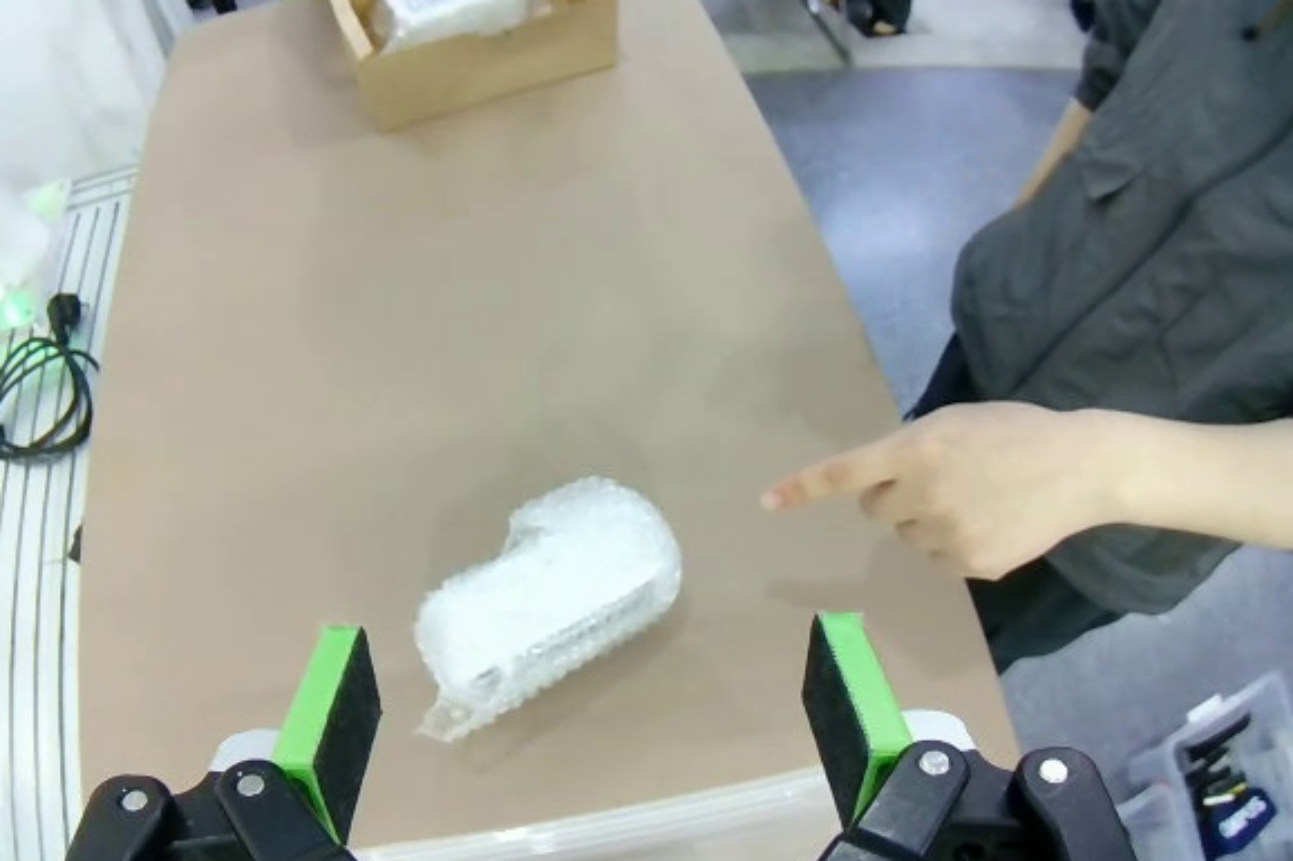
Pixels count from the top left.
Operator: Need to know how long the bubble-wrapped clock @ [538, 607] is before moving on. Answer in a sentence.
Robot: It's about 14.7 cm long.
Operator: Find the distance between the cardboard box @ [468, 70] and the camera. Tell me briefly.
Robot: Roughly 68.9 cm.
Operator: For my lab report, what is the width of the bubble-wrapped clock @ [538, 607]? Tell me briefly.
Robot: Maybe 7.3 cm.
Operator: Give me the depth of the bubble-wrapped clock @ [538, 607]. Answer in a sentence.
Robot: It's about 40.8 cm away.
